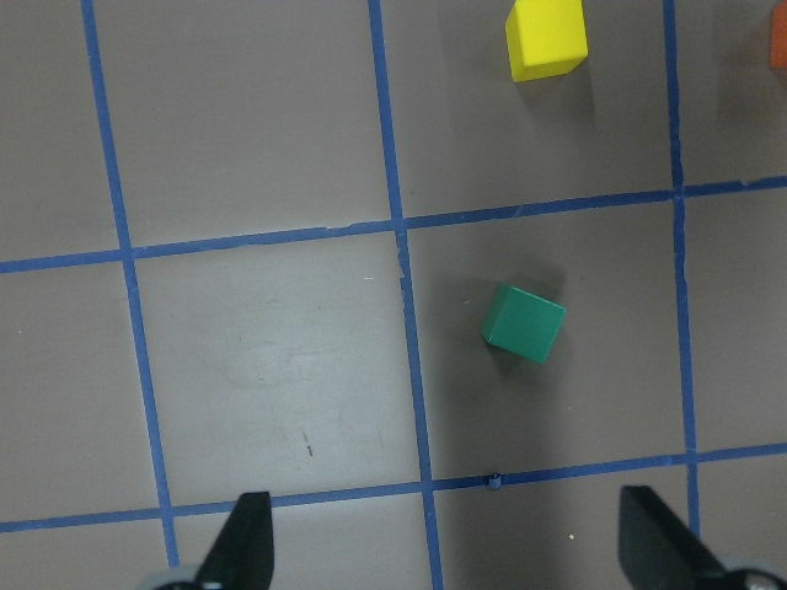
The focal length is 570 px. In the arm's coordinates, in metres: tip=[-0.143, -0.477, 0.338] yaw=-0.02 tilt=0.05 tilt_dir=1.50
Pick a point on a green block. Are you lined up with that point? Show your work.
Green block: at (523, 322)
Where the gripper would land: (413, 337)
Error right in the image ≈ 0.086 m
Error up in the image ≈ 0.018 m
Image right, in the arm's axes = (cos(yaw), sin(yaw)) = (cos(-0.02), sin(-0.02)) = (1.000, -0.020)
Image up, in the arm's axes = (-sin(yaw), cos(yaw)) = (0.020, 1.000)
Move = error right × image right + error up × image up = 0.086 × (1.000, -0.020) + 0.018 × (0.020, 1.000) = (0.086, 0.016) m
Goal = tip + move = (-0.143, -0.477) + (0.086, 0.016) = (-0.057, -0.461) m
Distance to move = √(0.086² + 0.016²) = 0.087 m
Lined up (within 0.02 m)? 0.087 ≥ 0.02, so no
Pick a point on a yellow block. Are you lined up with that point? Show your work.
Yellow block: at (545, 30)
Where the gripper would land: (413, 337)
Error right in the image ≈ 0.103 m
Error up in the image ≈ 0.238 m
Image right, in the arm's axes = (cos(yaw), sin(yaw)) = (cos(-0.02), sin(-0.02)) = (1.000, -0.020)
Image up, in the arm's axes = (-sin(yaw), cos(yaw)) = (0.020, 1.000)
Move = error right × image right + error up × image up = 0.103 × (1.000, -0.020) + 0.238 × (0.020, 1.000) = (0.108, 0.236) m
Goal = tip + move = (-0.143, -0.477) + (0.108, 0.236) = (-0.035, -0.241) m
Distance to move = √(0.108² + 0.236²) = 0.260 m
Lined up (within 0.02 m)? 0.260 ≥ 0.02, so no
